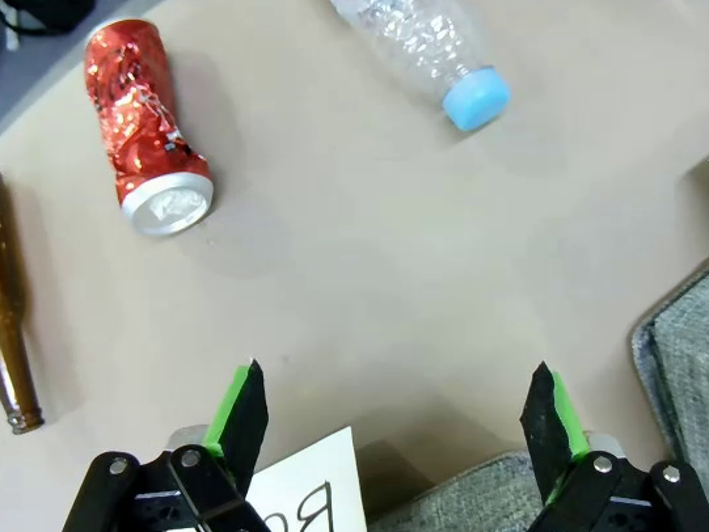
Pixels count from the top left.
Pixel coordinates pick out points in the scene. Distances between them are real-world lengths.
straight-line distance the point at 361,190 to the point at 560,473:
154 millimeters.
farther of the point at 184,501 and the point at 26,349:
The point at 26,349.
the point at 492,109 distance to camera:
200 millimeters.
